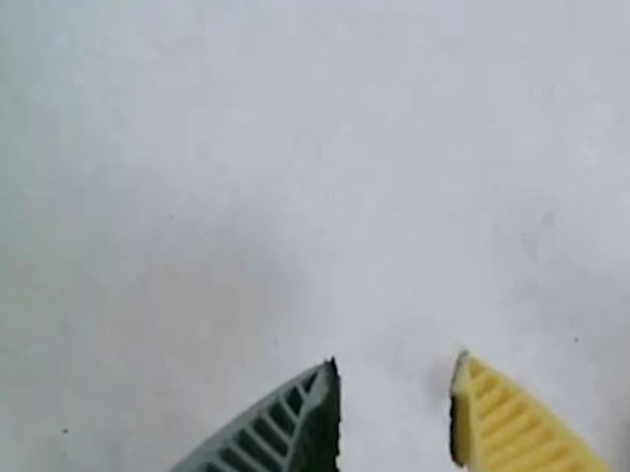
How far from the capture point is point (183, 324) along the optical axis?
19.0 cm

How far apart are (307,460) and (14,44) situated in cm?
15.7

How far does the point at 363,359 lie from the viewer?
18.8 centimetres

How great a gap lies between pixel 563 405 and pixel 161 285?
0.112 metres

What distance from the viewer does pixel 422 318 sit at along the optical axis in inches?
7.52

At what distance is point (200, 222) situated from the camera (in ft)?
0.647

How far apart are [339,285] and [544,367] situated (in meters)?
0.060

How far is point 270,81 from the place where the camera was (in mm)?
209

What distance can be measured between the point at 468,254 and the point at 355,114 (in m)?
0.052

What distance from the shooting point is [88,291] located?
7.53 inches

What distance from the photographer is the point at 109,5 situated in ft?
0.703

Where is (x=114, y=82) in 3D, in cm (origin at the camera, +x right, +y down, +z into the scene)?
(-5.6, -4.3, 20.8)

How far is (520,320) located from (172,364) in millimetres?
94

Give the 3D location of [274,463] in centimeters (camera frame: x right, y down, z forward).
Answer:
(-0.6, 3.3, 10.3)

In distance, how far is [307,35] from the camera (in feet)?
0.701

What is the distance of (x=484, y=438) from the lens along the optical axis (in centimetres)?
11.6

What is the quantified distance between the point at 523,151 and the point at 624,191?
3.2 cm

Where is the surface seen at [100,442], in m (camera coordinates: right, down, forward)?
(-0.053, 0.051, 0.181)
